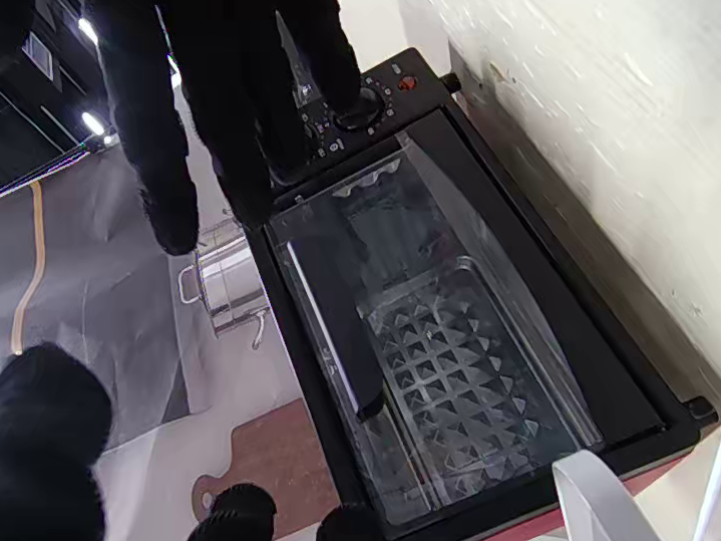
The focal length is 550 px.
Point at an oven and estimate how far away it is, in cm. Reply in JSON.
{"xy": [475, 373], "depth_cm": 31.6}
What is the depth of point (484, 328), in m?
0.325
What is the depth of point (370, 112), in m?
0.400
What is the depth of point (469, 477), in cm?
29.3
